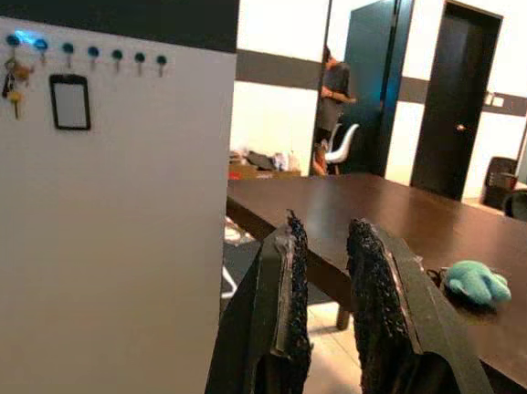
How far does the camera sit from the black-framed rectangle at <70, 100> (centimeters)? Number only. 62.1
